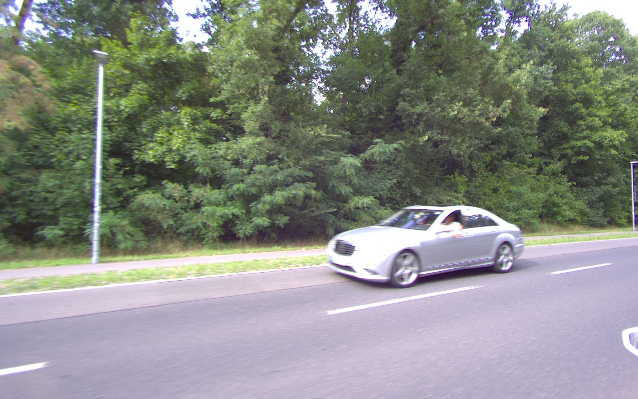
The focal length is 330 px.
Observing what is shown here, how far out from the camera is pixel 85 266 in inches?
312

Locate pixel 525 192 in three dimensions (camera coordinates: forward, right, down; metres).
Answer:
(21.05, 13.15, -0.59)

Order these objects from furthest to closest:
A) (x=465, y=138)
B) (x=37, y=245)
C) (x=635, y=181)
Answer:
(x=635, y=181)
(x=465, y=138)
(x=37, y=245)

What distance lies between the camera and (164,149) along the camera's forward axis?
12.6 m

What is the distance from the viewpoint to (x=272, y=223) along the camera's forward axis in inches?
571

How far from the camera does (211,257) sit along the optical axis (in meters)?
9.40

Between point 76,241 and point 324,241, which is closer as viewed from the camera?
point 76,241

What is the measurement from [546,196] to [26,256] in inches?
1140

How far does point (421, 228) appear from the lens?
709 cm

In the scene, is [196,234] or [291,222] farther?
[291,222]

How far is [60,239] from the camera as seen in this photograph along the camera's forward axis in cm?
1060

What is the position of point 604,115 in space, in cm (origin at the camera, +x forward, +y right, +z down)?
(2750, 2378, -697)

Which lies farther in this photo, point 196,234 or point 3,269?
point 196,234

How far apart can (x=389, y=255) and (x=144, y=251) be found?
863 centimetres

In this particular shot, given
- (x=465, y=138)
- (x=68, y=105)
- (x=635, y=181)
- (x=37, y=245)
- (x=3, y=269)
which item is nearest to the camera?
(x=3, y=269)

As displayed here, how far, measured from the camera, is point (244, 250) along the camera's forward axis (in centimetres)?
1110

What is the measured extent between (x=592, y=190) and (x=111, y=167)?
34.1m

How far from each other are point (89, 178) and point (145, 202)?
1.82 m

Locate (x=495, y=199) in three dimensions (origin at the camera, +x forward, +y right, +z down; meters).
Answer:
(20.48, 10.88, -0.18)

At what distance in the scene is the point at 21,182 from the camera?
10.4 metres

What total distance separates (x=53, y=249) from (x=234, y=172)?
6114 millimetres

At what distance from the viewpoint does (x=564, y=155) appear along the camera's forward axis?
95.7 ft

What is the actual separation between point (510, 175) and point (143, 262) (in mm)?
25384
